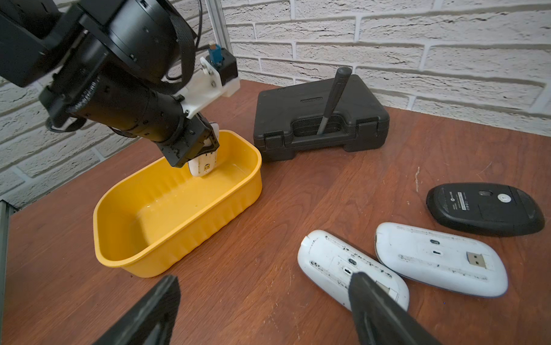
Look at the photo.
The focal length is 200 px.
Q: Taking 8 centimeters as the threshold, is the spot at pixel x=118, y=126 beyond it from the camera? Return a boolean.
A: true
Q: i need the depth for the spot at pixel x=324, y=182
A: Roughly 34.5 centimeters.
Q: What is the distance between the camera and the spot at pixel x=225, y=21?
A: Its depth is about 70.8 centimeters.
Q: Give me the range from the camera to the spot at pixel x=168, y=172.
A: About 36.1 centimeters.
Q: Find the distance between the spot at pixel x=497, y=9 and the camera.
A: 32.2 centimeters or so.
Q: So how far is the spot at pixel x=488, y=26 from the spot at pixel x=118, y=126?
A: It comes to 54.0 centimeters.
